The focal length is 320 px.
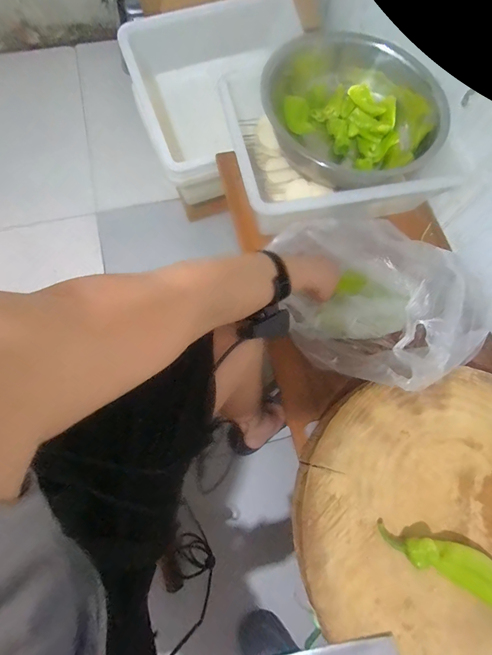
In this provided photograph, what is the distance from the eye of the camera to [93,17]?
3.921 ft

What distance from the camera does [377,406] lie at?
1.574 feet

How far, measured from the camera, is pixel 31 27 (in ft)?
3.86

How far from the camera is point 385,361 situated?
51.8 centimetres

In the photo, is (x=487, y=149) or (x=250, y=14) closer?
(x=487, y=149)

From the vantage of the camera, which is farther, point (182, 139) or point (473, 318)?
point (182, 139)

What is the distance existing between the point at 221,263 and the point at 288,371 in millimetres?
318

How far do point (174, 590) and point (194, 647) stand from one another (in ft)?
0.56

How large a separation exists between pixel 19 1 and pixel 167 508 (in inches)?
66.99

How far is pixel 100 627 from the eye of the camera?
307mm

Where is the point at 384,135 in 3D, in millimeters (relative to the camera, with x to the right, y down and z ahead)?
(268, -370, 609)

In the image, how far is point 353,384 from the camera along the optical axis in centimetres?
53.9

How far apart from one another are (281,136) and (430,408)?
51.7 centimetres

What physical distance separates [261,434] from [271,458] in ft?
0.38

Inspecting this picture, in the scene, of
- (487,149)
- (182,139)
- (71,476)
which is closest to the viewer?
(71,476)

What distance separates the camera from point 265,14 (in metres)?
0.73

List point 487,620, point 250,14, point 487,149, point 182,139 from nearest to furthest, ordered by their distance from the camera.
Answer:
point 487,620
point 487,149
point 250,14
point 182,139

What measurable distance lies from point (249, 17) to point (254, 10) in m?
0.02

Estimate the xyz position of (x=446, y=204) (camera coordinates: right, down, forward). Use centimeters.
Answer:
(39.7, -24.3, 62.5)

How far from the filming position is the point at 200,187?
805 millimetres

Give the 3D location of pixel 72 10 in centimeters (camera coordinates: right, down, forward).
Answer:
(-63.9, -117.3, 116.6)

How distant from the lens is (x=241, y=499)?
2.556 feet

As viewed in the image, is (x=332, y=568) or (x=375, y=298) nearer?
(x=332, y=568)
